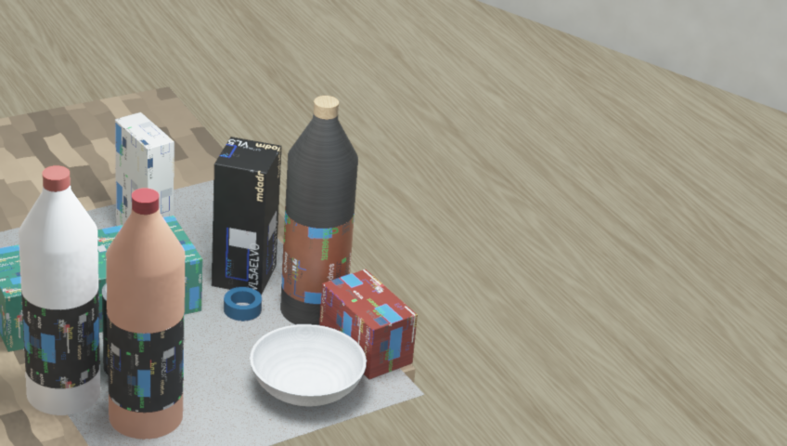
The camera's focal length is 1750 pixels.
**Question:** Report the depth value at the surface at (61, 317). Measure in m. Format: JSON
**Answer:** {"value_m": 2.00}

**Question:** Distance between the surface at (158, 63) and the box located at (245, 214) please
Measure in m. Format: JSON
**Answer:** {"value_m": 2.61}

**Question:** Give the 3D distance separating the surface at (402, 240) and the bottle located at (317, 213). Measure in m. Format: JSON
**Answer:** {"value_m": 1.98}

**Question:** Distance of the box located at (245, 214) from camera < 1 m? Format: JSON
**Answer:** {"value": false}

